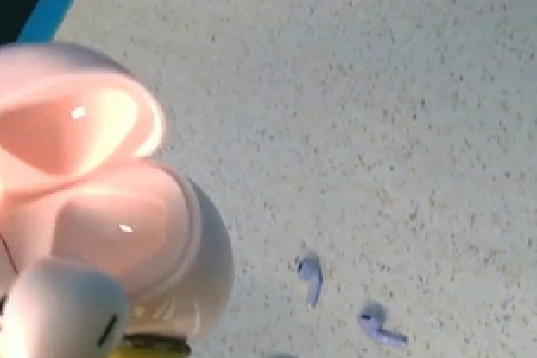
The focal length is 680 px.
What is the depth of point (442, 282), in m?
0.418
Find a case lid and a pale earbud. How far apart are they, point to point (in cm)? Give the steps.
Case lid: pixel (19, 120), depth ≈ 9.0 cm
Pale earbud: pixel (64, 313), depth ≈ 7.7 cm
Offset in the image plane ≈ 2.4 cm
Depth offset = 9.0 - 7.7 = 1.3 cm
Total distance = sqrt(offset in the image plane^2 + depth offset^2) = sqrt(2.4^2 + 1.3^2) = 2.7 cm
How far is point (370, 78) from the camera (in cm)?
50.8
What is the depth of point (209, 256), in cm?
9.5
